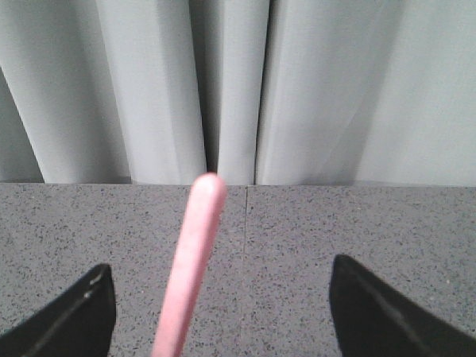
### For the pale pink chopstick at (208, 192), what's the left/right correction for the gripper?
left by 5 mm

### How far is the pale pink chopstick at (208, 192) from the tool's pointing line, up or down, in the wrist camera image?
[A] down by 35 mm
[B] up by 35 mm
[B] up by 35 mm

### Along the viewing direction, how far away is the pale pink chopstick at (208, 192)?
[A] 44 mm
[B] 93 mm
[B] 93 mm

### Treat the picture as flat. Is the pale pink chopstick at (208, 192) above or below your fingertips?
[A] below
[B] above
[B] above

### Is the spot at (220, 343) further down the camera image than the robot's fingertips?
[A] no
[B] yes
[B] yes

